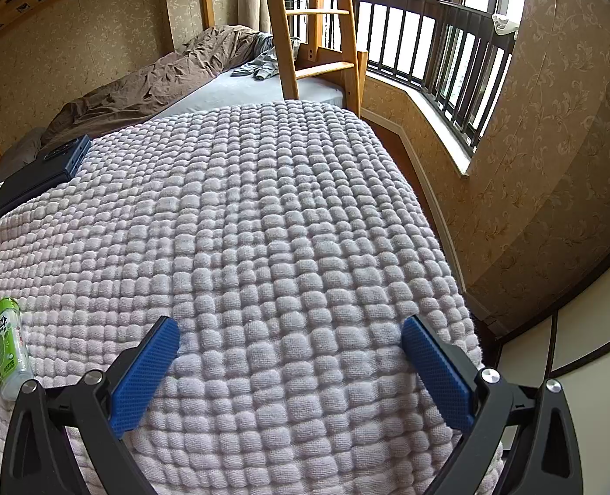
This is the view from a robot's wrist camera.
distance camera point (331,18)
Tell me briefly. 1.464 meters, roughly.
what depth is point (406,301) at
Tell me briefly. I'd estimate 0.121 meters.
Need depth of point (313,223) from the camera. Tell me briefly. Roughly 0.149 meters from the viewpoint.
